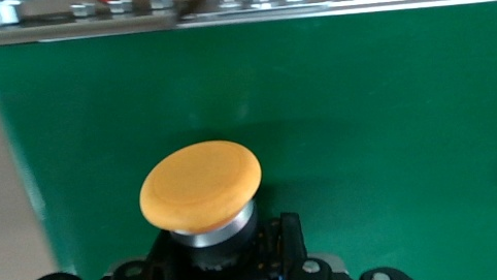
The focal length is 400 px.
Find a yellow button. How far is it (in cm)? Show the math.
Pixel: (197, 189)
Edges: (159, 227), (240, 146)
Span in the image = sqrt((240 - 159)^2 + (227 - 146)^2) = 115 px
Real span ≈ 3.7 cm
Depth = focal length * real span / span in the image = 400 * 3.7 / 115 = 12.9 cm
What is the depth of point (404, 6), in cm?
13.8
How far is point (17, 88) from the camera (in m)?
0.149
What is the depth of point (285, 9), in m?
0.139
